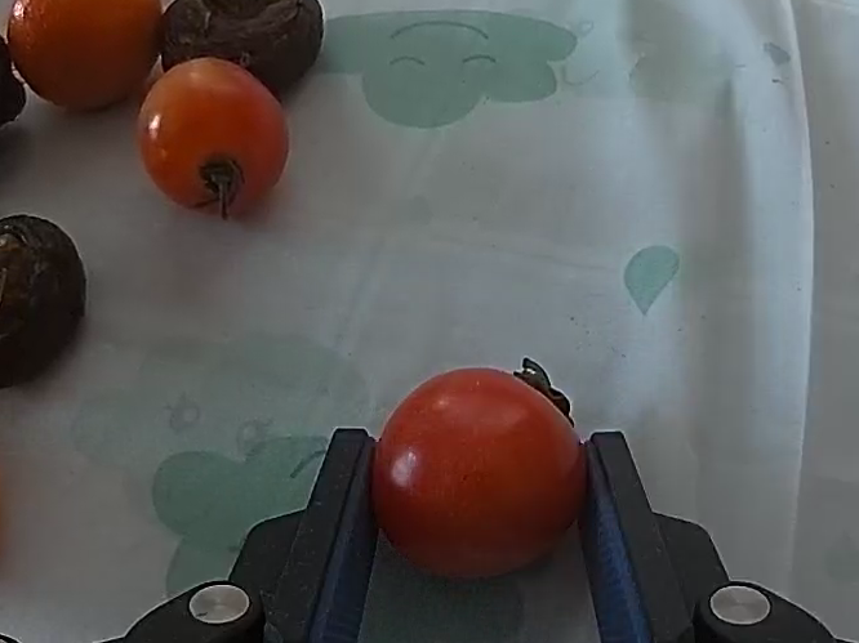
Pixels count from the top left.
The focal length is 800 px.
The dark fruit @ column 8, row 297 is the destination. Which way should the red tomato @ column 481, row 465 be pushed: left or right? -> left
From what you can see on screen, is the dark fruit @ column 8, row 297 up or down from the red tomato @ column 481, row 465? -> up
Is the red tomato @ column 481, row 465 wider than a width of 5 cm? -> no
